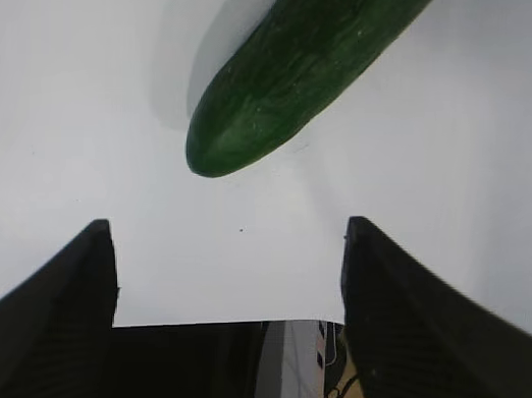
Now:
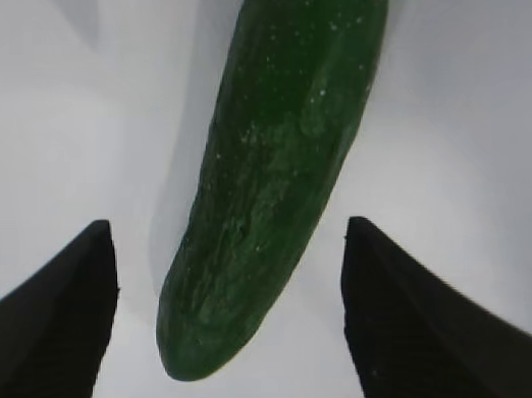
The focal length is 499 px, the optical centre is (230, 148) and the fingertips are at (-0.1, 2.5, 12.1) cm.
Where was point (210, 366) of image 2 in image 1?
[242, 160]
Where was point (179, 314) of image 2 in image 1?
[245, 91]
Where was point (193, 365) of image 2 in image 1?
[226, 156]
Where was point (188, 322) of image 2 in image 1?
[251, 101]
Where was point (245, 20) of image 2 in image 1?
out of view
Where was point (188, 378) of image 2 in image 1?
[209, 172]
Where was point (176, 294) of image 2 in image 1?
[243, 74]
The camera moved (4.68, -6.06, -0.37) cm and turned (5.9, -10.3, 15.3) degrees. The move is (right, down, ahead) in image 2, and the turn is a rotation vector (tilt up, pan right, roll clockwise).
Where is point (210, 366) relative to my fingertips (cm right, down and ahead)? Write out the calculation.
In image 1: (242, 160)
Lens distortion: small
Corrected for the turn = (242, 160) rotated by (-5.9, 10.3, -15.3) degrees = (342, 196)
Shift in y = 196 − 366 = -170 px
Pixels from centre = 196 − 148 = 48 px
Depth = (focal length × move down − pixels from centre × move ahead) ÷ shift = (499 × (-6.06) − 48 × (-0.37)) ÷ (-170) = (-3023.94 − (-17.76)) ÷ (-170) = -3006.18 ÷ (-170) = 17.7 cm
Right of the camera = (x − centre x) × depth ÷ focal length = (210 − 230) × 17.7 ÷ 499 = -0.7 cm
Down from the camera = (y − centre y) × depth ÷ focal length = (366 − 148) × 17.7 ÷ 499 = 7.7 cm
Offset = (right, down, depth) − fingertips = (-0.7, 7.7, 17.7) − (-0.1, 2.5, 12.1) = (-0.6, 5.2, 5.6) cm
Between the fingers? no
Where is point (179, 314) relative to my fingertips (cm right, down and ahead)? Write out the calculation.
In image 1: (245, 91)
Lens distortion: small
Corrected for the turn = (245, 91) rotated by (-5.9, 10.3, -15.3) degrees = (326, 128)
Shift in y = 128 − 314 = -186 px
Pixels from centre = 128 − 148 = -20 px
Depth = (focal length × move down − pixels from centre × move ahead) ÷ shift = (499 × (-6.06) − (-20) × (-0.37)) ÷ (-186) = (-3023.94 − 7.4) ÷ (-186) = -3031.34 ÷ (-186) = 16.3 cm
Right of the camera = (x − centre x) × depth ÷ focal length = (179 − 230) × 16.3 ÷ 499 = -1.7 cm
Down from the camera = (y − centre y) × depth ÷ focal length = (314 − 148) × 16.3 ÷ 499 = 5.4 cm
Offset = (right, down, depth) − fingertips = (-1.7, 5.4, 16.3) − (-0.1, 2.5, 12.1) = (-1.6, 2.9, 4.2) cm
Between the fingers? no
